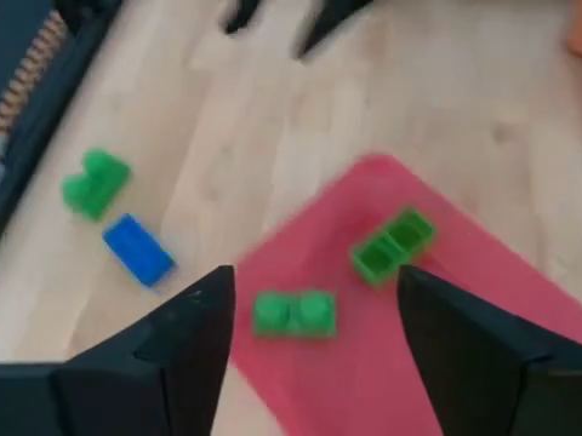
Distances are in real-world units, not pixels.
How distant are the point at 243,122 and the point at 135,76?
0.504ft

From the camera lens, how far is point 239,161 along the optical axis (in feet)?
1.26

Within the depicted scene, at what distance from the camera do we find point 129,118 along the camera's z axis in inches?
16.67

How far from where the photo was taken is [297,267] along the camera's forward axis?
0.33m

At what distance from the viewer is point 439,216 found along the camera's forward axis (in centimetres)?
28.8

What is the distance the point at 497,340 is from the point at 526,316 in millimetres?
267

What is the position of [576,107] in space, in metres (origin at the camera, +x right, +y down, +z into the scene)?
(0.271, -0.105, 0.378)

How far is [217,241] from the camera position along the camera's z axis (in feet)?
1.14

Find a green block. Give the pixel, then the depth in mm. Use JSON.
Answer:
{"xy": [295, 314], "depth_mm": 285}

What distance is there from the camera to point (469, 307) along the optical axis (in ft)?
0.26

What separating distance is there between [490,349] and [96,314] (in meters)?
0.33

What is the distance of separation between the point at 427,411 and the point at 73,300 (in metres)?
0.30

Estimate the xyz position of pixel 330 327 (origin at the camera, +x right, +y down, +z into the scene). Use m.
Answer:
(0.028, 0.078, 0.279)

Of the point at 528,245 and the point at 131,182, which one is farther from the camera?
the point at 131,182

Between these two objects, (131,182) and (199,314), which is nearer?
(199,314)

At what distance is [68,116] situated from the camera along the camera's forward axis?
43.2 centimetres

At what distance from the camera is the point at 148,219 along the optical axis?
1.199 ft
